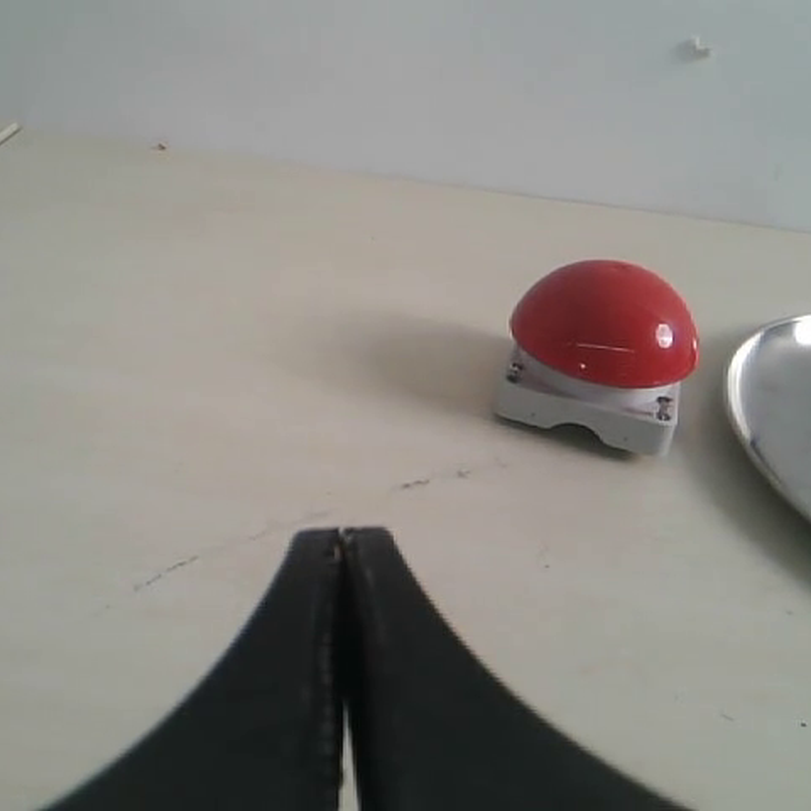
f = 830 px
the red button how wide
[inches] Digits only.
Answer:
3.5
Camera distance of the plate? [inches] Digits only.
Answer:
17.4
